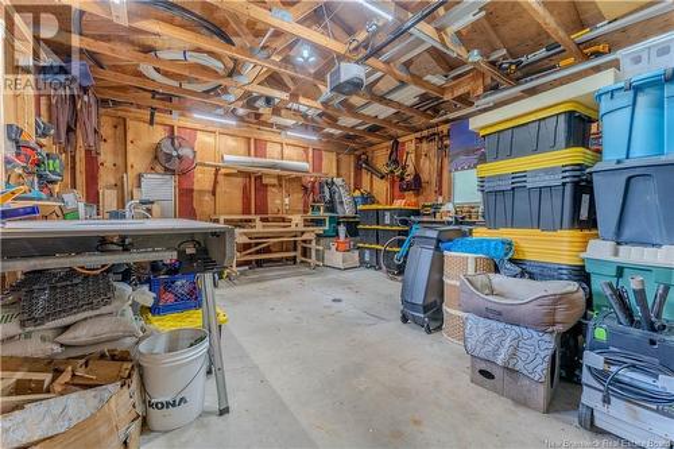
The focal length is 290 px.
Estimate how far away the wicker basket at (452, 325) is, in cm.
244.3
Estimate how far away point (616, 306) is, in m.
1.41
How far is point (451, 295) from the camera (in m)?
2.46
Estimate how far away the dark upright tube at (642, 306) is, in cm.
127.2
